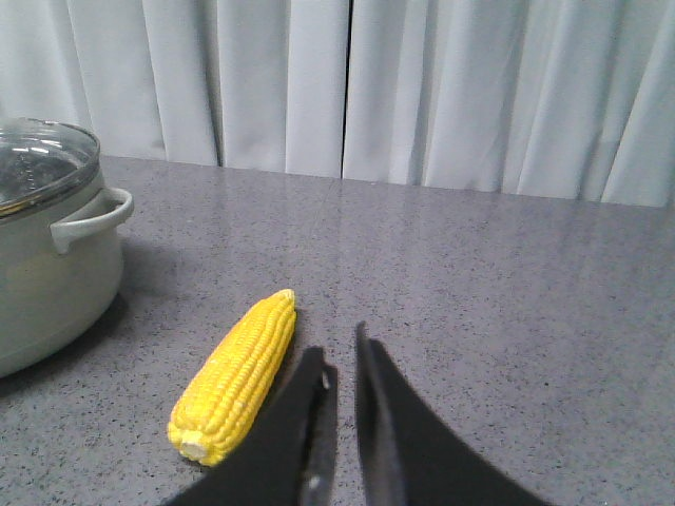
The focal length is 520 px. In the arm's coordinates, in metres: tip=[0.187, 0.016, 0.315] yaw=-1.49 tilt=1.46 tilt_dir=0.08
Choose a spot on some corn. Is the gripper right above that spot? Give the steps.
Corn: pixel (214, 413)
Spot straight below the gripper: (347, 383)
Offset right in the image ≈ -0.078 m
Offset up in the image ≈ 0.153 m (measured in the arm's xy plane; from this camera angle, the point appears below the landing spot)
Image right, in the arm's axes = (cos(yaw), sin(yaw)) = (cos(-1.49), sin(-1.49)) = (0.081, -0.997)
Image up, in the arm's axes = (-sin(yaw), cos(yaw)) = (0.997, 0.081)
Move = offset right × image right + offset up × image up = -0.078 × (0.081, -0.997) + 0.153 × (0.997, 0.081) = (0.146, 0.090) m
Goal = tip + move = (0.187, 0.016) + (0.146, 0.090) = (0.333, 0.106) m
Distance to move = √(0.146² + 0.090²) = 0.172 m
Lined up (within 0.02 m)? 0.172 ≥ 0.02, so no
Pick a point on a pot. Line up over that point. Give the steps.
Pot: pixel (61, 215)
Spot straight below the gripper: (347, 383)
Offset right in the image ≈ -0.199 m
Offset up in the image ≈ 0.252 m
Image right, in the arm's axes = (cos(yaw), sin(yaw)) = (cos(-1.49), sin(-1.49)) = (0.081, -0.997)
Image up, in the arm's axes = (-sin(yaw), cos(yaw)) = (0.997, 0.081)
Move = offset right × image right + offset up × image up = -0.199 × (0.081, -0.997) + 0.252 × (0.997, 0.081) = (0.235, 0.219) m
Goal = tip + move = (0.187, 0.016) + (0.235, 0.219) = (0.422, 0.235) m
Distance to move = √(0.235² + 0.219²) = 0.321 m
Lined up already (within 0.02 m)? 0.321 ≥ 0.02, so no
